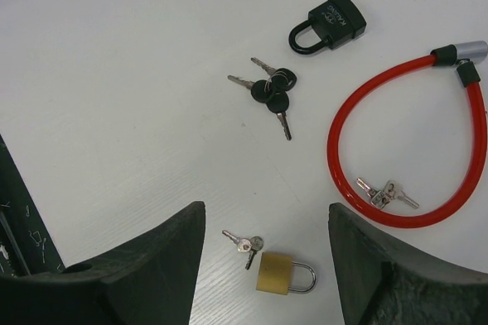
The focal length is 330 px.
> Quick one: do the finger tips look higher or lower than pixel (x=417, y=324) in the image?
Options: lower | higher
higher
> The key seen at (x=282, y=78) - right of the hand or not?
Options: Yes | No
Yes
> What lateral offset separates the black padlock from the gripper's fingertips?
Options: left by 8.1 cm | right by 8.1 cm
right by 8.1 cm
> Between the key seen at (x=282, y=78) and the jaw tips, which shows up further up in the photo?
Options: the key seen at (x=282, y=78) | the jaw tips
the key seen at (x=282, y=78)
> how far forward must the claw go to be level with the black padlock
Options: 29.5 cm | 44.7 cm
29.5 cm
